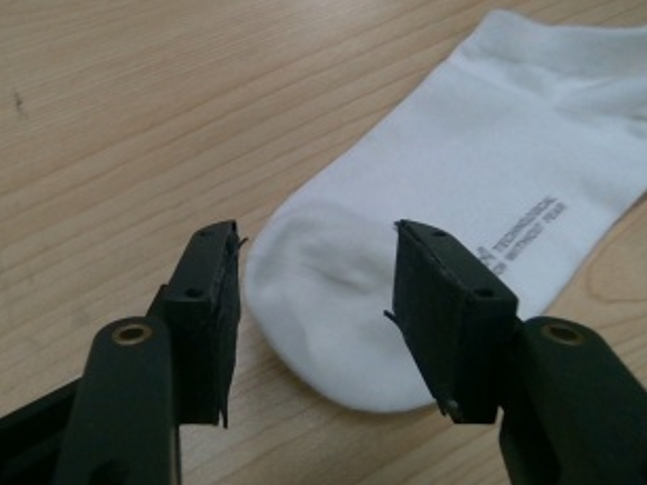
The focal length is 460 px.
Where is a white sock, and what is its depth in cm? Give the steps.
Location: (546, 125)
Edges: (396, 109), (560, 288)
Apparent size = √((560 - 396)² + (288 - 109)²) = 243 px
Actual size ≈ 8.4 cm
Depth = focal length · actual size / apparent size = 460 · 8.4 / 243 = 15.9 cm
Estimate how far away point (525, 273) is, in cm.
14.3
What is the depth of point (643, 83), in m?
0.172
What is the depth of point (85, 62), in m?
0.196
